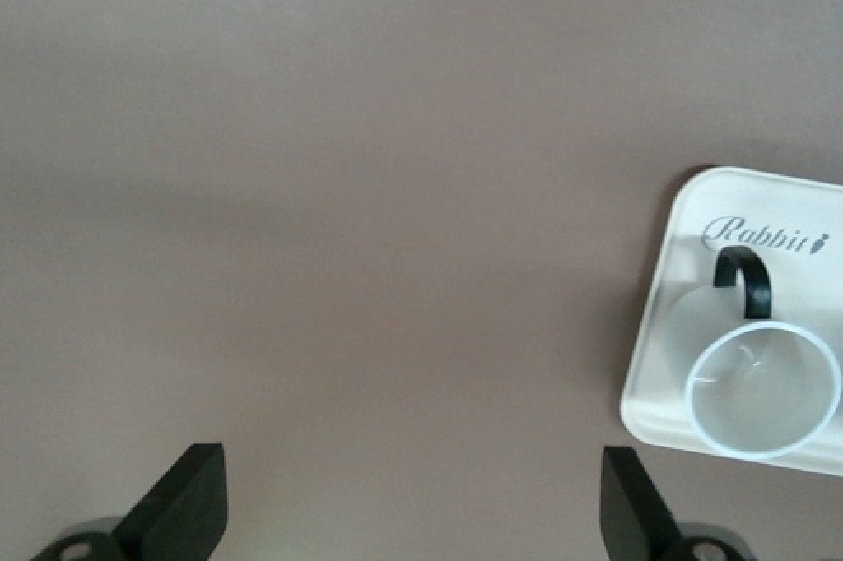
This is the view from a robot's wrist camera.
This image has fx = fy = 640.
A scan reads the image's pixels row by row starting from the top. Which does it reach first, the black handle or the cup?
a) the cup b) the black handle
b)
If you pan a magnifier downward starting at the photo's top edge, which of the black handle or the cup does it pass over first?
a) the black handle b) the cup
a)
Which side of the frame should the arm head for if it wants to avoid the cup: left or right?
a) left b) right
a)
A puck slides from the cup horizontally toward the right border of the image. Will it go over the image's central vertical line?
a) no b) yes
a)
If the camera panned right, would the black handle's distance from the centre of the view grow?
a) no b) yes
a)
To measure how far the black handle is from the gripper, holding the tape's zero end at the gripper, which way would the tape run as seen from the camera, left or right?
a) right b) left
a)
